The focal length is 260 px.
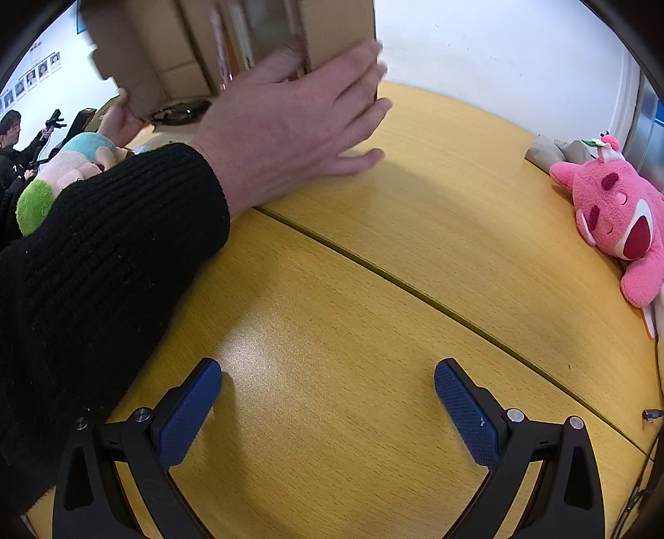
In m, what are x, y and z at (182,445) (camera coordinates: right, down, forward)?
(-0.050, 0.055, 0.064)

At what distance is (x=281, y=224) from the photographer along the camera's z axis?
172 mm

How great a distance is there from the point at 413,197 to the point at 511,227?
9.4 cm

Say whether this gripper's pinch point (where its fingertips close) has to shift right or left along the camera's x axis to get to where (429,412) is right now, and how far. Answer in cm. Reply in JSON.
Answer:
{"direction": "right", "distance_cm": 4.5}

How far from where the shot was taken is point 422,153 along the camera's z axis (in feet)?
0.83

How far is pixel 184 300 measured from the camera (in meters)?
0.14

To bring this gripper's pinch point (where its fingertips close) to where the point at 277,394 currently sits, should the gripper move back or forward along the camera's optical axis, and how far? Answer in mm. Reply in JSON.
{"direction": "back", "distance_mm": 24}

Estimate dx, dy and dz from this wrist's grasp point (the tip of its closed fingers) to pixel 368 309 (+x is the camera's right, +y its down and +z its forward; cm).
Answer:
(2.0, -2.4, 0.2)

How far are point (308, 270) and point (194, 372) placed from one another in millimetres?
85

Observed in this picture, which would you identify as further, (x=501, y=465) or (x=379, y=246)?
(x=379, y=246)

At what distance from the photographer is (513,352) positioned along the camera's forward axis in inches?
4.46

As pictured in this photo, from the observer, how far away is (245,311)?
13.1cm

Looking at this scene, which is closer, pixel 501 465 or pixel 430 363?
pixel 501 465

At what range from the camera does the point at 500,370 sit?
10.7 centimetres

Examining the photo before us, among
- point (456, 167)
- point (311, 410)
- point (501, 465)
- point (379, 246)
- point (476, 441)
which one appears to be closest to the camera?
point (501, 465)

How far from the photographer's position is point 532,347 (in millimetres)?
113

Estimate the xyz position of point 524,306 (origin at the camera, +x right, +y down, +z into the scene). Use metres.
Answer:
(0.129, 0.014, 0.130)

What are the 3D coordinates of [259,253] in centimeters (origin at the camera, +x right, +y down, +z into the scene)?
(-4.3, -1.9, 15.6)

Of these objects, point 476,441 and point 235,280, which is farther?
point 235,280

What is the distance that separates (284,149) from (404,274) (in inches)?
4.06

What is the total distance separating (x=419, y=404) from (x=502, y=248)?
0.14 m

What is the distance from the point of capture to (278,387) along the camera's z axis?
10.7 cm

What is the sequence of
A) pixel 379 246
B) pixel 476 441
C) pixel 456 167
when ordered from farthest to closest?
1. pixel 456 167
2. pixel 379 246
3. pixel 476 441

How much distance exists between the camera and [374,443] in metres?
0.09

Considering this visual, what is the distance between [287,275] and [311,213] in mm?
58

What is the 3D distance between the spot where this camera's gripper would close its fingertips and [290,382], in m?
0.03

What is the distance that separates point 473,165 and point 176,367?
1.133 feet
